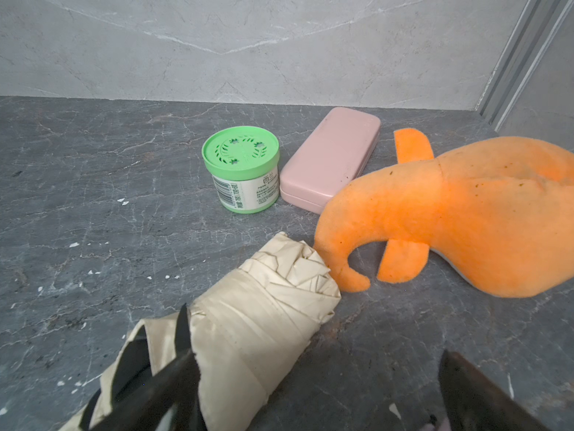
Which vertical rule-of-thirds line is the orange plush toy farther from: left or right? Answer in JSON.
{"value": "left"}
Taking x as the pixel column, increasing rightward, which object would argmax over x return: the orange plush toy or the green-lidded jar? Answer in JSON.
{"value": "the orange plush toy"}
